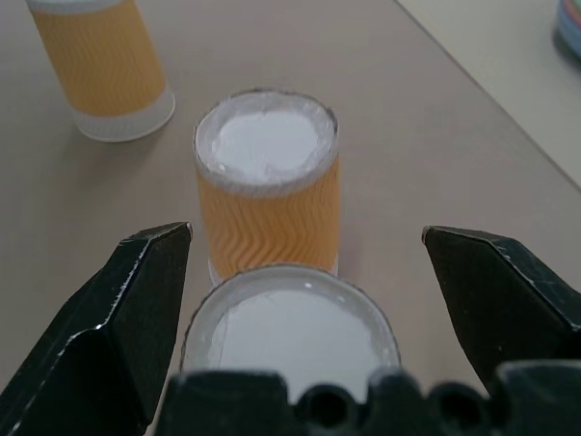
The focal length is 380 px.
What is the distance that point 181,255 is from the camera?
0.099 m

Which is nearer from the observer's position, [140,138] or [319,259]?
[319,259]

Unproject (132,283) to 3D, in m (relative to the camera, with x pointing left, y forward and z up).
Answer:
(0.027, 0.063, -0.011)

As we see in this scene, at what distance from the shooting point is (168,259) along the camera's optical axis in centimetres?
8.7

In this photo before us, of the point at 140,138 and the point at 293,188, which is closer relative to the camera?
the point at 293,188

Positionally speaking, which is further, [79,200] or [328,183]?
[79,200]

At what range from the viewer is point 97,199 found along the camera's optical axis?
0.228 meters

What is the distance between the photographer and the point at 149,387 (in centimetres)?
6.7

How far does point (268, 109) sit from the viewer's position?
0.483ft

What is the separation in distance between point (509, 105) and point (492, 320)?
0.952 ft

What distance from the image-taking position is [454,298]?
92 mm

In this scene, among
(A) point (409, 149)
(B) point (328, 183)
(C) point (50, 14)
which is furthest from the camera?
(A) point (409, 149)

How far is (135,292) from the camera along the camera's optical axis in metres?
0.064

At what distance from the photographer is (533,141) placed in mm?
281

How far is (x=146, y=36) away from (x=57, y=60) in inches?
2.15

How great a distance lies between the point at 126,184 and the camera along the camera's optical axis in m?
0.236

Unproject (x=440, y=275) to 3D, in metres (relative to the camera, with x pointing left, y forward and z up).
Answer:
(-0.039, 0.100, -0.015)

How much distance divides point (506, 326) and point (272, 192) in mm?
77

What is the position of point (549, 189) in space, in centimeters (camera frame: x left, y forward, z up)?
(-16.9, 25.1, 1.9)

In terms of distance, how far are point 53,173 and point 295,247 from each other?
18.6 cm

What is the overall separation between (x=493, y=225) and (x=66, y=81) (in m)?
0.273

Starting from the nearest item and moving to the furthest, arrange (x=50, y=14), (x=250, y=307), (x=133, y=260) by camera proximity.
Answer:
(x=133, y=260) < (x=250, y=307) < (x=50, y=14)
